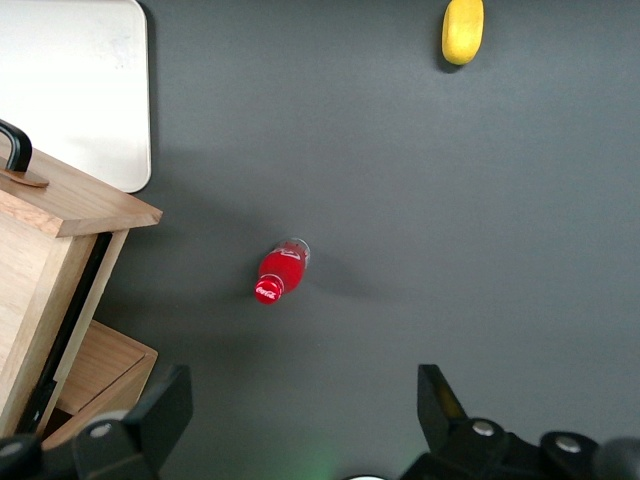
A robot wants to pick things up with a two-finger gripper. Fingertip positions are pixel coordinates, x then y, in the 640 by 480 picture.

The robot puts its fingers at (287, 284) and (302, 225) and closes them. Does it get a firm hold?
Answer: No

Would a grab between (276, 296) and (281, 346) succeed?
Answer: No

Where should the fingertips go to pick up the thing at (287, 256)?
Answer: [[255, 263], [294, 298]]

